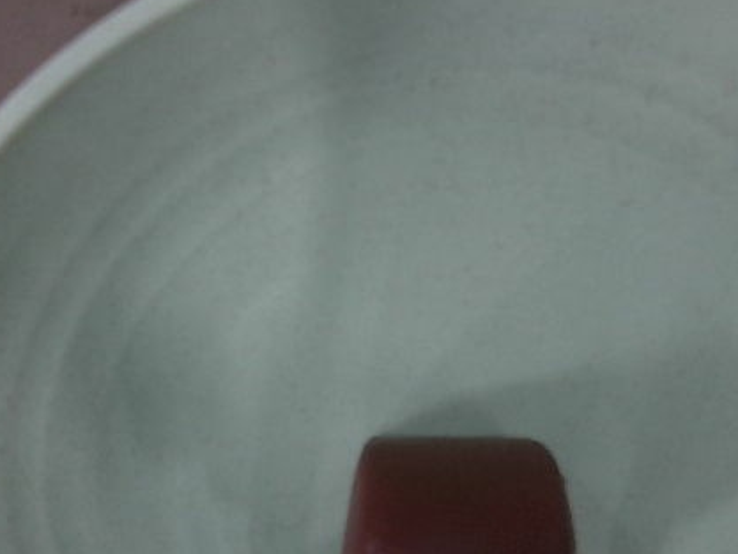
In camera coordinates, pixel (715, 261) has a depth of 0.14 m.
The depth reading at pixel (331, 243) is 0.13 m.
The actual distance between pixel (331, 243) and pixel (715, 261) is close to 0.07 m.
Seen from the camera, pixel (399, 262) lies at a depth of 0.14 m.
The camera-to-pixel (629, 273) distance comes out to 0.14 m.
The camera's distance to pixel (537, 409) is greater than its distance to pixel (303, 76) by 0.03 m.
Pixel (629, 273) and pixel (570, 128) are 0.03 m apart.
